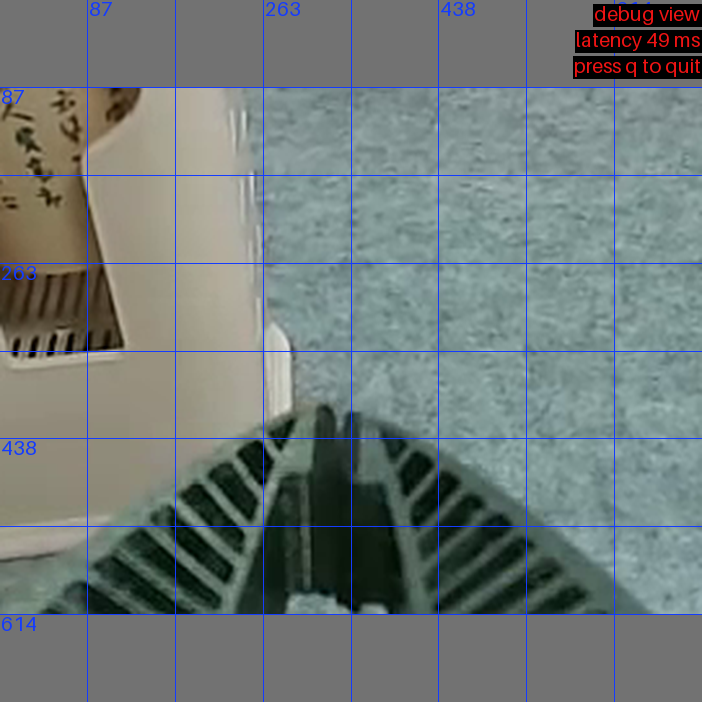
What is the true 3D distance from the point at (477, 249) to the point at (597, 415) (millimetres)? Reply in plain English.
About 71 mm apart.

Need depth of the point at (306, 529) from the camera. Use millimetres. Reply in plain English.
I'd estimate 122 mm.

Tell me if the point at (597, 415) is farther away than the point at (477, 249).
no

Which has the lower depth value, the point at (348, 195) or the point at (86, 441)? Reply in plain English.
The point at (86, 441) is in front.

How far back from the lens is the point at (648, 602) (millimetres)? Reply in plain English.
Roughly 246 mm from the viewpoint.

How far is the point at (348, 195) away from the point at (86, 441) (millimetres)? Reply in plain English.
About 140 mm apart.

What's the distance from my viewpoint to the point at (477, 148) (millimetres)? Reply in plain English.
I'd estimate 373 mm.

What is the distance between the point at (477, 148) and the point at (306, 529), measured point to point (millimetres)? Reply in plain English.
Estimated: 268 mm.

